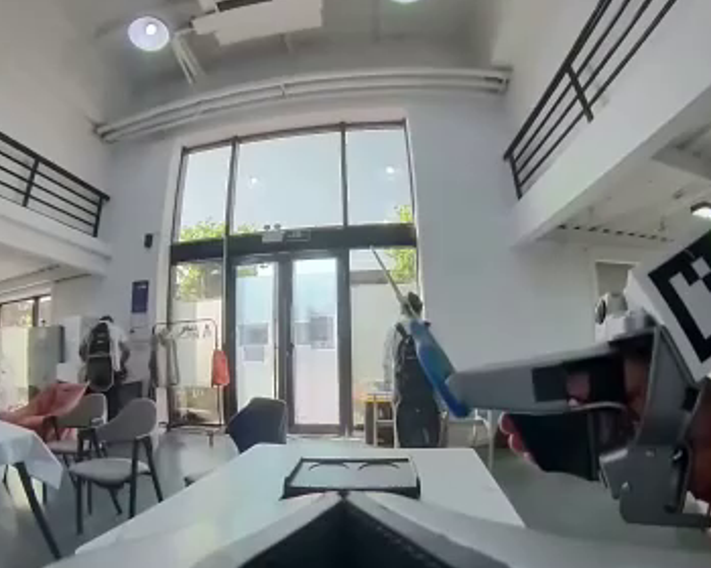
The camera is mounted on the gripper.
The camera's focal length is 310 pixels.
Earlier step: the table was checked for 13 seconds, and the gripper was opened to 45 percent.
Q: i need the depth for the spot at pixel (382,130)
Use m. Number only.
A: 4.70
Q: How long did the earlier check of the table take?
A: 13 seconds
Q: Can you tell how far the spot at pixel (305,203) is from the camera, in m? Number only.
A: 4.43
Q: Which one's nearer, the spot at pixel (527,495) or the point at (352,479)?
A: point at (352,479)
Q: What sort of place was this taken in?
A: A bright indoor hall with a high ceiling
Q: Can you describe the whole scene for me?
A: A gripper on the right holds a screwdriver-like tool with a blue handle and a long thin shaft, near a white table with a dark-framed rectangular object on it. Behind it is a tall white room with large windows and glass doors, grey chairs on the left, a clothes rack, and railings on the upper level. A couple of people with dark backpacks appear to be standing in the background.
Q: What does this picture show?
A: A gripper holds a blue-handled, screwdriver-like tool over a white table in a bright, high-ceilinged room with tall windows.
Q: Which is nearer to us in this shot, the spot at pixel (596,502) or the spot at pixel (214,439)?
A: spot at pixel (596,502)
